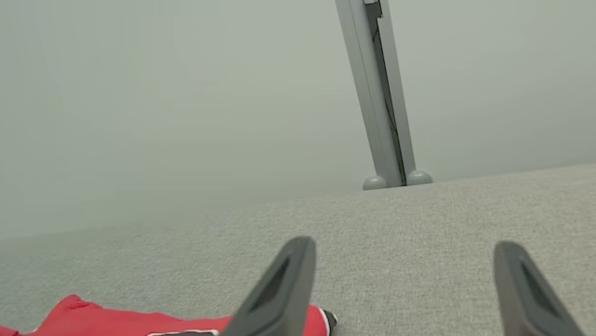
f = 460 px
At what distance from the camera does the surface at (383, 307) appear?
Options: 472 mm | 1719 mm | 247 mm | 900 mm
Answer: 247 mm
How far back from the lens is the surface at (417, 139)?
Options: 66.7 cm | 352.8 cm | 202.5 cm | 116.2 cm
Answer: 66.7 cm
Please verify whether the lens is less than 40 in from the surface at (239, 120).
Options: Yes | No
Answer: Yes
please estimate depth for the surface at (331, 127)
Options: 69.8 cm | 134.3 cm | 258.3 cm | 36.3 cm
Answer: 69.8 cm
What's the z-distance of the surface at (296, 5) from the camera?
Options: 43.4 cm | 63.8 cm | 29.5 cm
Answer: 63.8 cm
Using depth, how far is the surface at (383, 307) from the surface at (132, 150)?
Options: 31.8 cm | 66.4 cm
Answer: 66.4 cm
